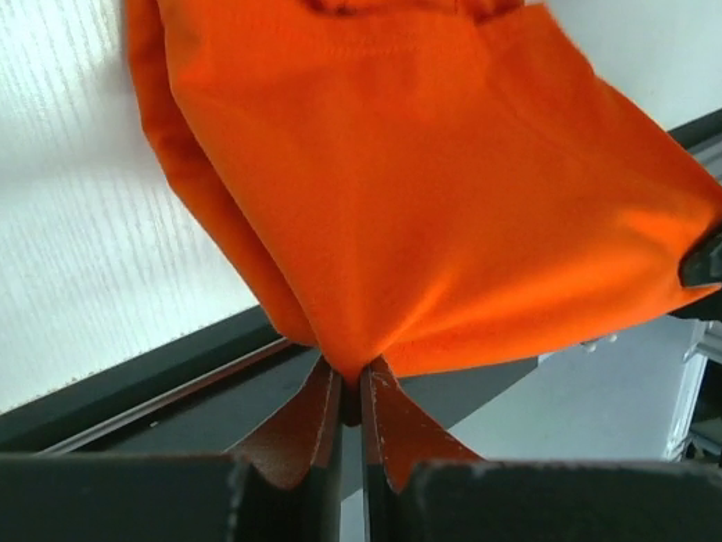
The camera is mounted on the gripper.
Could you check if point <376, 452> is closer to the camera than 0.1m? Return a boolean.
true
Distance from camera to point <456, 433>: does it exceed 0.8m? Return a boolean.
false
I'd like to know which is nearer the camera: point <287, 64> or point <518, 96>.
point <287, 64>
